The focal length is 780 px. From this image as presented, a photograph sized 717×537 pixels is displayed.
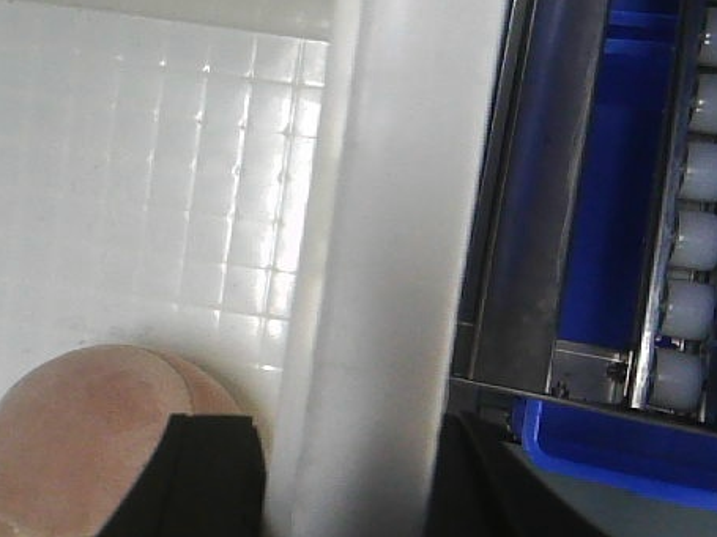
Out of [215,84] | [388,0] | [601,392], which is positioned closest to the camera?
[388,0]

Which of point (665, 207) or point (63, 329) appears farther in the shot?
point (665, 207)

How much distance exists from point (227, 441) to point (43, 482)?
160 millimetres

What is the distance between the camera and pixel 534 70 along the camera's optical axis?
376 millimetres

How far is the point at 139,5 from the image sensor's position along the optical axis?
0.287 m

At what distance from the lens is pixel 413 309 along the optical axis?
9.0 cm

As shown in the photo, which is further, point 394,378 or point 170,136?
point 170,136

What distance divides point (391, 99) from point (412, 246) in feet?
0.055

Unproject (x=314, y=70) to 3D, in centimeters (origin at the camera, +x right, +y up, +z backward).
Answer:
(-1.7, 7.8, -30.2)

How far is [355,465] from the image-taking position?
9.2cm

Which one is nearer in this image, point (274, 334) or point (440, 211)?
point (440, 211)

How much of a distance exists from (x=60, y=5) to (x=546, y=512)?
0.287 m

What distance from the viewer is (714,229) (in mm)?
400

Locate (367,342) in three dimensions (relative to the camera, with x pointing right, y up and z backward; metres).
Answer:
(0.001, -0.009, -0.090)

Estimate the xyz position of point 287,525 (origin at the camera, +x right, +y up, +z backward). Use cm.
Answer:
(-0.8, -3.1, -9.3)

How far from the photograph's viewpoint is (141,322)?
1.014 ft

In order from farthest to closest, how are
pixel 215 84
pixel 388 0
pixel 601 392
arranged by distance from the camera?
1. pixel 601 392
2. pixel 215 84
3. pixel 388 0

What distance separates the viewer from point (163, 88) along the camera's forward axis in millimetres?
305

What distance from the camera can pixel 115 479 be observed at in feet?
0.770

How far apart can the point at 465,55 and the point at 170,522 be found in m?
0.062

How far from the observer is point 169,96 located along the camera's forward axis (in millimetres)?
305

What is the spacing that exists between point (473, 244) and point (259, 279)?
0.113 metres
